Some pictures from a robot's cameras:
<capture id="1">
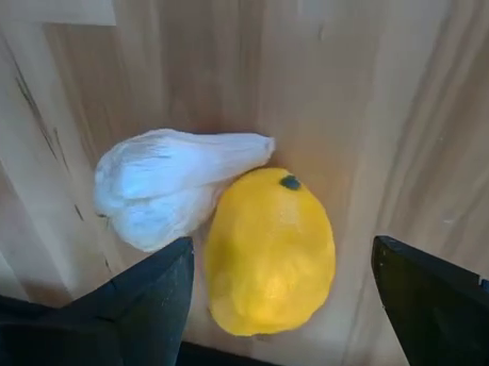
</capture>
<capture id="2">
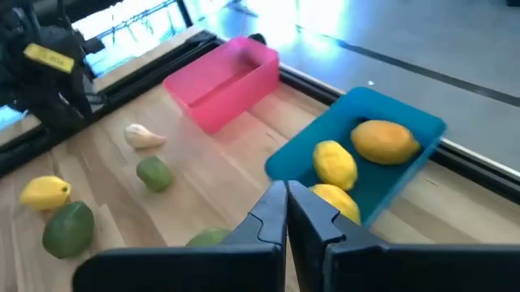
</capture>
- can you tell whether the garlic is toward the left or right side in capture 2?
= left
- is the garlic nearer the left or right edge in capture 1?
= left
